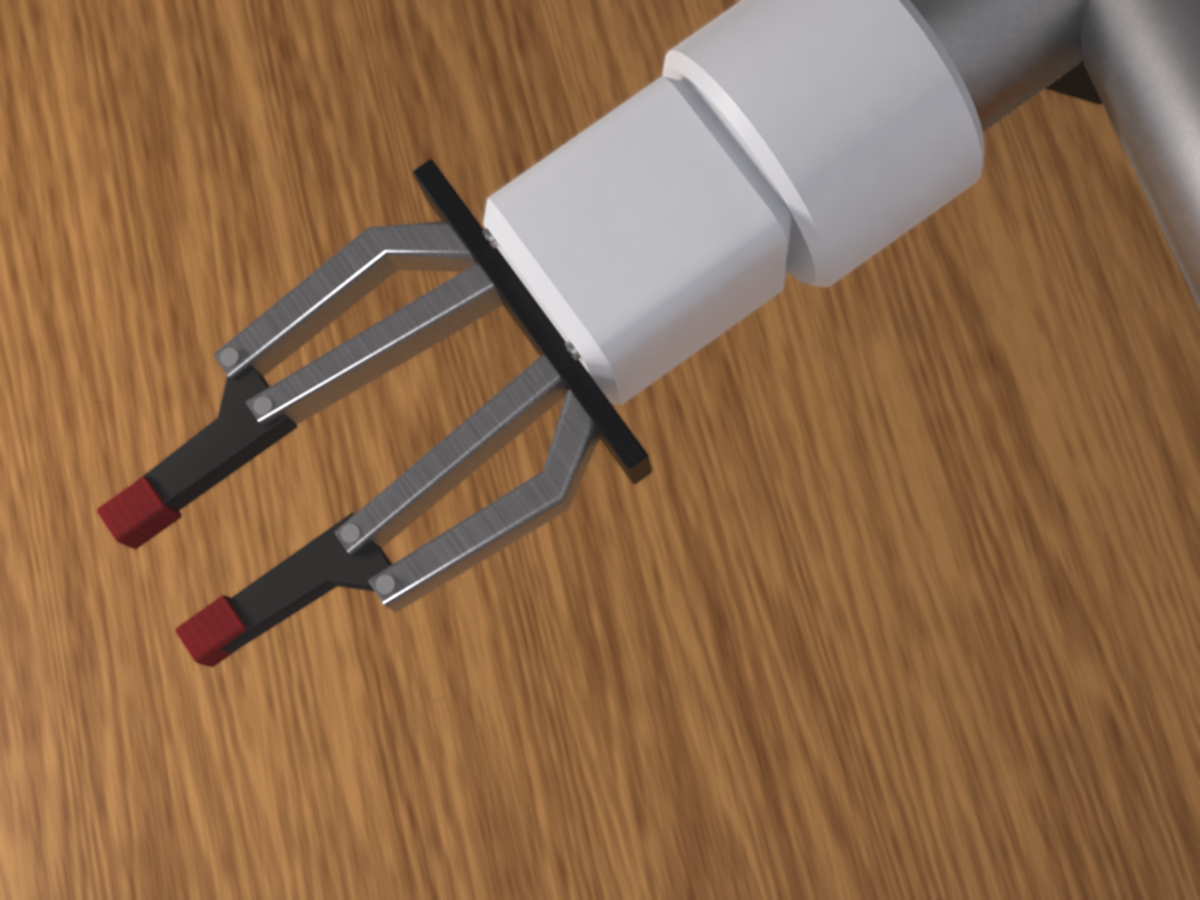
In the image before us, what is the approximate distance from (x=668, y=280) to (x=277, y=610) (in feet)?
0.397

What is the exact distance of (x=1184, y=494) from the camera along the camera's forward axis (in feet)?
2.318

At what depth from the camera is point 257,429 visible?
458mm

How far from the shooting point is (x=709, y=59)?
1.451 feet

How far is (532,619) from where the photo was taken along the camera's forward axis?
69.2 centimetres

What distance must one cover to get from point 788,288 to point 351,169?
0.179 meters

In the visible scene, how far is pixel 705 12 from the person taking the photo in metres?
0.773

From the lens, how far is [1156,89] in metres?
0.429

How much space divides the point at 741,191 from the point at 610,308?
0.134ft

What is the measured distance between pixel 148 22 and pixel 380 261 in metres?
0.360

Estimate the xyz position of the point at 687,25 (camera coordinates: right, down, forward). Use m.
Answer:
(0.036, -0.173, 0.771)

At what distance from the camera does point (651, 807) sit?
2.198 ft

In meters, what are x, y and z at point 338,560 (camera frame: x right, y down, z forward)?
(-0.062, 0.026, 0.450)

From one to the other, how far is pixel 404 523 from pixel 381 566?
0.049 ft

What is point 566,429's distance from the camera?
0.450 metres

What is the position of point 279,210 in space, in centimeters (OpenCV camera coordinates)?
(-12.6, -9.4, 74.5)

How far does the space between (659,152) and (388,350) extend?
0.081m

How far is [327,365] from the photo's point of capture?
0.456 m
